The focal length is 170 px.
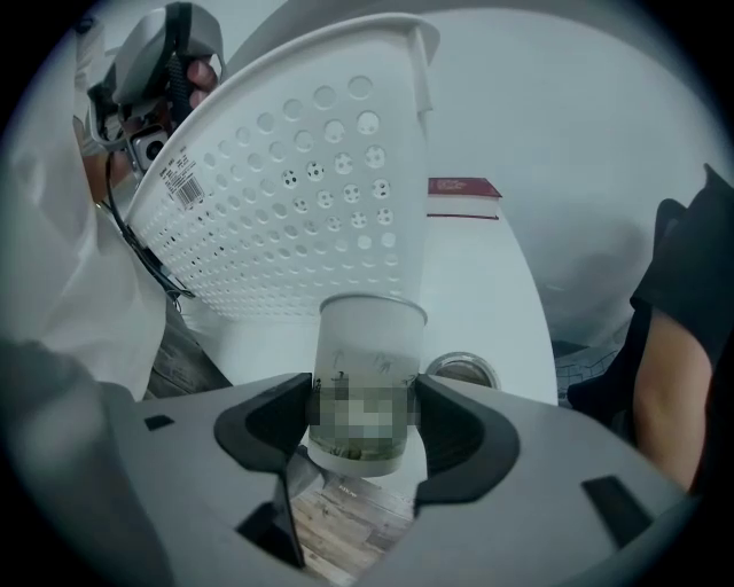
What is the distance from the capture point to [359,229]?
11.6 cm

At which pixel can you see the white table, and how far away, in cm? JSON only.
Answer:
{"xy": [483, 276], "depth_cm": 22.5}

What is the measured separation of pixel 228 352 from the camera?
227 millimetres

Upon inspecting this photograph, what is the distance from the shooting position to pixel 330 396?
0.071 metres

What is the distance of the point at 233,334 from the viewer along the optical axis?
0.251 meters

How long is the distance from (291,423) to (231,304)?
0.242m

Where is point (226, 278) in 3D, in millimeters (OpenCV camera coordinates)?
(-171, -15, 177)

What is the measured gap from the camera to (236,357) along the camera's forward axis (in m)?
0.219

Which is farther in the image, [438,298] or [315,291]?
[438,298]

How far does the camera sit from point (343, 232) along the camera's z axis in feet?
0.392

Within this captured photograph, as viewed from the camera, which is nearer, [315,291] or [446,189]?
[315,291]

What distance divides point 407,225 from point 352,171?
0.049 meters

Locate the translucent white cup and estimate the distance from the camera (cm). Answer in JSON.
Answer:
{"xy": [367, 344], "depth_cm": 7.8}

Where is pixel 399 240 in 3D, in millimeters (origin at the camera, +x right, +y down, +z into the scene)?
(24, -36, 120)

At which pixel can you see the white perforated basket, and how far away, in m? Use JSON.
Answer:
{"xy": [310, 196], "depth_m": 0.101}

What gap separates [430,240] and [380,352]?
287 mm

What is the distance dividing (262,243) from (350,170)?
0.098m

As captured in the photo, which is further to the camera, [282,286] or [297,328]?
[297,328]

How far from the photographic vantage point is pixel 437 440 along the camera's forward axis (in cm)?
6.0

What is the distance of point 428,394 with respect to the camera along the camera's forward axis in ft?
0.229
